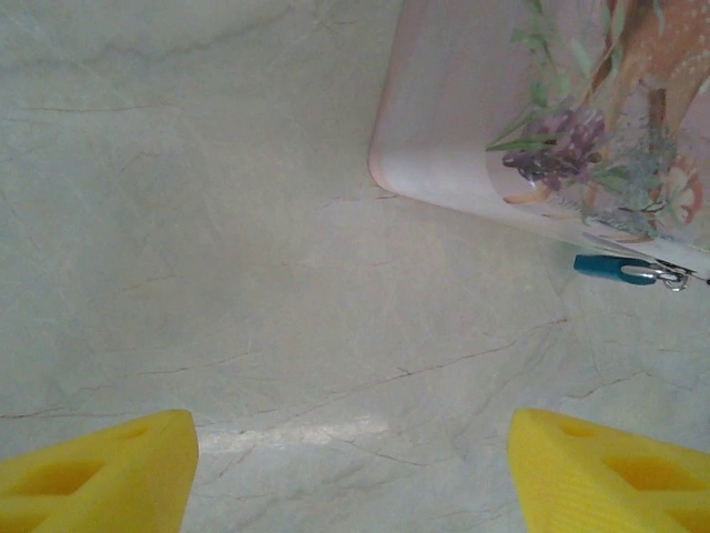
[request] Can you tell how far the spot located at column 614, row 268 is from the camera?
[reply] Approx. 18.5 centimeters
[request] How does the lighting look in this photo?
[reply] Dim, with a soft glare
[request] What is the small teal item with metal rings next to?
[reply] It is next to the edge of the pink item with a floral print.
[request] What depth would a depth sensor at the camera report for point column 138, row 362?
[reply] Approx. 15.2 centimeters
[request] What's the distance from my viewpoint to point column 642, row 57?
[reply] Approx. 10.2 centimeters
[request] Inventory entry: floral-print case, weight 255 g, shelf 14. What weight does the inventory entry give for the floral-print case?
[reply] The entry gives its weight as 255 g.
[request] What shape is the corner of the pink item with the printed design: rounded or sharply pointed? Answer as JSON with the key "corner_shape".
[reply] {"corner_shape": "rounded"}
